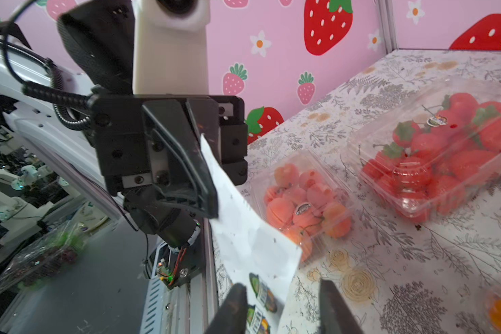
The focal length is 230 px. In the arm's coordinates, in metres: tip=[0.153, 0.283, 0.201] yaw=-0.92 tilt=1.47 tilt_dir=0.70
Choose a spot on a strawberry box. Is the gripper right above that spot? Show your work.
Strawberry box: at (444, 145)
Going straight down, the gripper lands at: (282, 297)
Error right in the image ≈ 0.171 m
Error up in the image ≈ 0.206 m
Image right, in the arm's axes = (cos(yaw), sin(yaw)) = (cos(-0.92), sin(-0.92)) = (0.606, -0.796)
Image up, in the arm's axes = (-sin(yaw), cos(yaw)) = (0.796, 0.606)
Move = error right × image right + error up × image up = 0.171 × (0.606, -0.796) + 0.206 × (0.796, 0.606) = (0.268, -0.011) m
New position = tip + move = (0.153, 0.283) + (0.268, -0.011) = (0.421, 0.272) m
Distance to move = √(0.268² + (-0.011)²) = 0.268 m
Lined up (within 0.02 m)? 0.268 ≥ 0.02, so no
